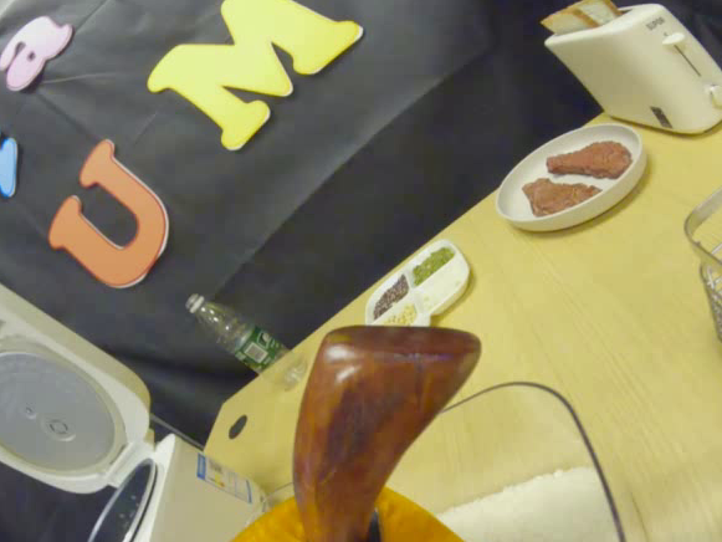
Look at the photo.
Taking depth into account, pixel (423, 96) and pixel (358, 189) are 23 cm apart.
From the viewpoint of this photo, pixel (358, 189) is 70 cm away.
Pixel (206, 377) appears at a camera distance of 86 cm.
Looking at pixel (572, 66) and pixel (51, 394), the camera sits closer to pixel (51, 394).
Of pixel (423, 96) and pixel (324, 271), the one sitting further away is pixel (324, 271).
From where the picture was taken, pixel (236, 218) is about 74 cm away.
